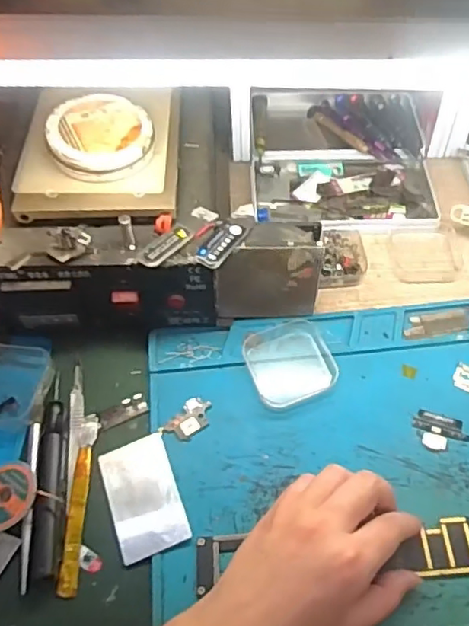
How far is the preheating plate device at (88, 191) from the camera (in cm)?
43.3
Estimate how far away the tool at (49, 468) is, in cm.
39.7
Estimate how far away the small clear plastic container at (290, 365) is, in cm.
45.1
